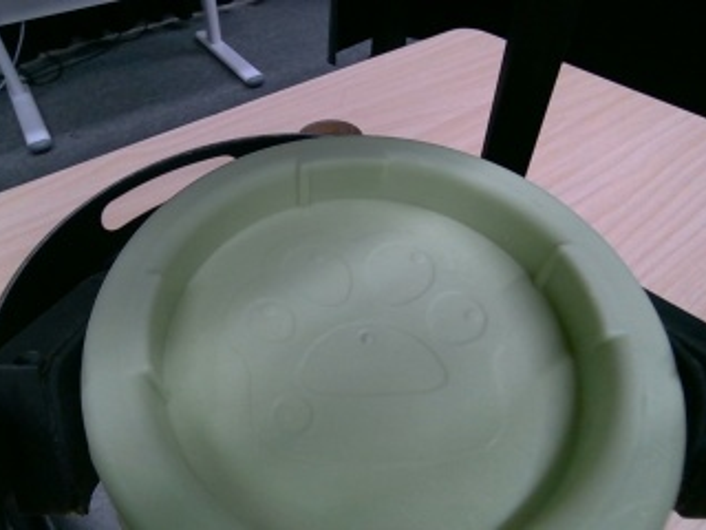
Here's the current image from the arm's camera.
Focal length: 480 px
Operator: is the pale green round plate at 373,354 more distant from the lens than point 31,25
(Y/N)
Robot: N
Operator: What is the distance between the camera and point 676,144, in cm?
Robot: Its depth is about 37 cm.
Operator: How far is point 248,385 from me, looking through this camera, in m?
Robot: I'd say 0.07 m.
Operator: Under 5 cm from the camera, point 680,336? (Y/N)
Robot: N
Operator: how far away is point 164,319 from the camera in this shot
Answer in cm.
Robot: 7 cm from the camera.
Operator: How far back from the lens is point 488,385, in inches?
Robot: The depth is 3 in.
